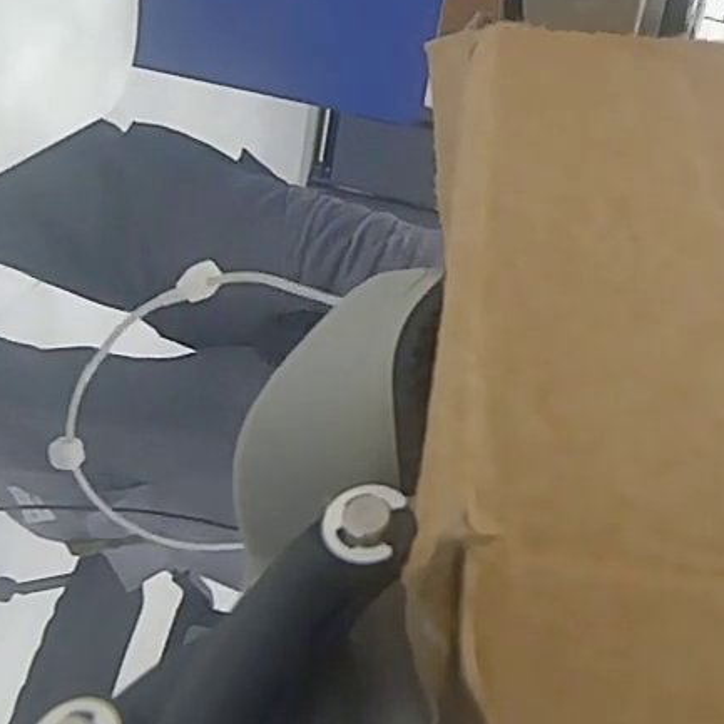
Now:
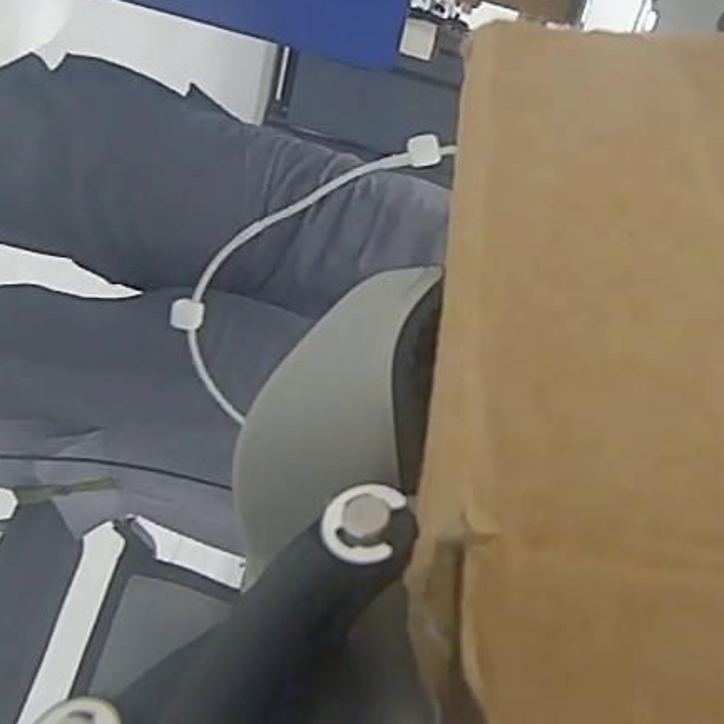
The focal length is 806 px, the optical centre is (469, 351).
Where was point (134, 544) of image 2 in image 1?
[192, 595]
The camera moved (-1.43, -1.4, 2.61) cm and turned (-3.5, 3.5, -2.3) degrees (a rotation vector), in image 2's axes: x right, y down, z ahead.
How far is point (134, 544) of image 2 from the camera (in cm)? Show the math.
Same point in image 1: (192, 595)
Lens distortion: small
Without the rotation = (192, 595) rotated by (3.5, -3.5, 2.3) degrees = (132, 535)
Shift in y = 535 − 544 = -9 px, too small to triangulate
Depth by eye ≈ 173.6 cm
